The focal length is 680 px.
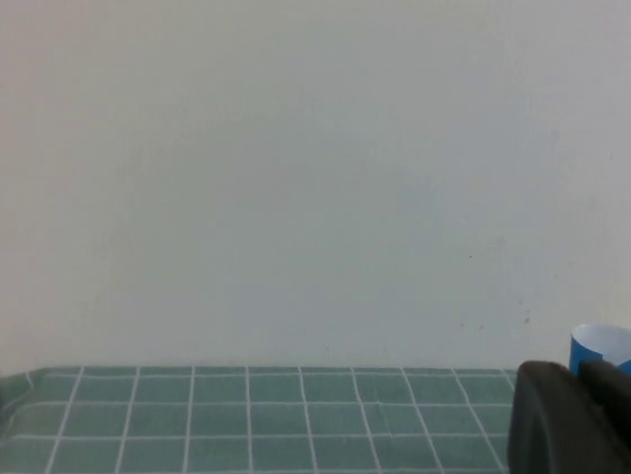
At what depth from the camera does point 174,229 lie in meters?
0.603

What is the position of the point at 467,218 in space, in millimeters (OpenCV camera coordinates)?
(139, -17, 632)

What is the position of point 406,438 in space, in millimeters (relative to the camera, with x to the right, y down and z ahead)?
(76, 170, 579)

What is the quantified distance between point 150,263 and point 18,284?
116 mm

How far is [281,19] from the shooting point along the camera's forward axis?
0.544 metres

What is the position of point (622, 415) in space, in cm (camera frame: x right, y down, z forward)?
(4.3, 2.5, 9.6)

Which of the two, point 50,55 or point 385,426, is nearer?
point 50,55

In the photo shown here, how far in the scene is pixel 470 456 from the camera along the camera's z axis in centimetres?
56.6

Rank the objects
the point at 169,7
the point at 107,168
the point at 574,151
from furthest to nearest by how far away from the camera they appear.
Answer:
the point at 574,151 > the point at 107,168 > the point at 169,7

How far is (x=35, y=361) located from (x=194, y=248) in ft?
0.613

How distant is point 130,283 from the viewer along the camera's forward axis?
620 mm

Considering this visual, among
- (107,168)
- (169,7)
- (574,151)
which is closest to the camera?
(169,7)

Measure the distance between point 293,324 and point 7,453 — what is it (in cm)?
26.3

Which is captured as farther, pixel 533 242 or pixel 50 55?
pixel 533 242

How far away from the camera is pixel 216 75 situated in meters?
0.555

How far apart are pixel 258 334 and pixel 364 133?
8.54 inches

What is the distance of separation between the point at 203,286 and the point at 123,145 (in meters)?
0.147

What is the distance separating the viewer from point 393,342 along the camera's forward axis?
2.216 feet

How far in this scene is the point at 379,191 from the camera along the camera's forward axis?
61.1cm

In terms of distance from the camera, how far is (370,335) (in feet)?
2.196

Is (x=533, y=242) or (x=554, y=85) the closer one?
(x=554, y=85)

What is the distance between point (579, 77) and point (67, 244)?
0.464m

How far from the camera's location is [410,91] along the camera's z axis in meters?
0.579
